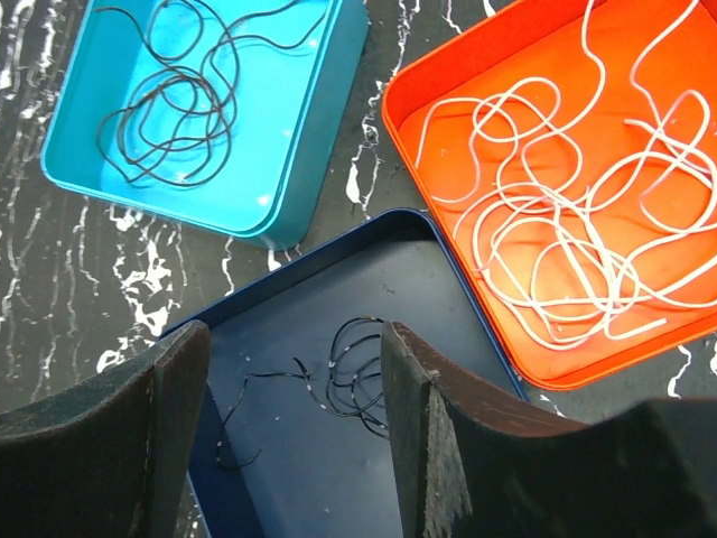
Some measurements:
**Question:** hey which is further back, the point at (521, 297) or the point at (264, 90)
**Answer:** The point at (264, 90) is the more distant one.

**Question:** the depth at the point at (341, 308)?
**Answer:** It's about 31.1 centimeters away.

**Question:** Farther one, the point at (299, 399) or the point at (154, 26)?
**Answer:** The point at (154, 26), it's more distant.

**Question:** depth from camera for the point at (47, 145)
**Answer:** Estimated at 31.5 centimeters.

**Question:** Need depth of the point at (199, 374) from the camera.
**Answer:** Estimated at 13.1 centimeters.

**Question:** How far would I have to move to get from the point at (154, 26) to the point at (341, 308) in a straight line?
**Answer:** roughly 27.4 centimeters

